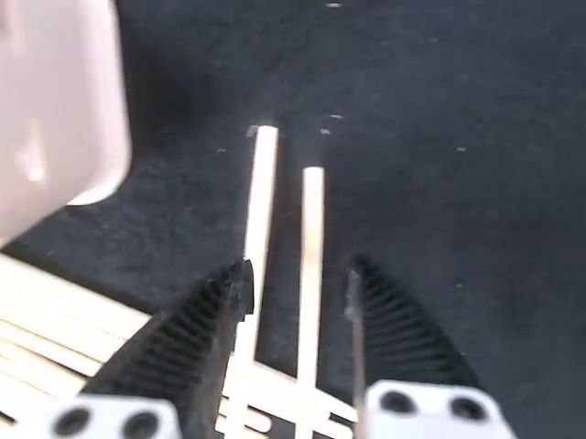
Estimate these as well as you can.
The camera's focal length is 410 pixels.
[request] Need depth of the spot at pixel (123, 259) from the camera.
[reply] 147 mm.
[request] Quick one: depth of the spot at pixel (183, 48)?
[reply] 125 mm.
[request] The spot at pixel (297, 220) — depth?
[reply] 140 mm.
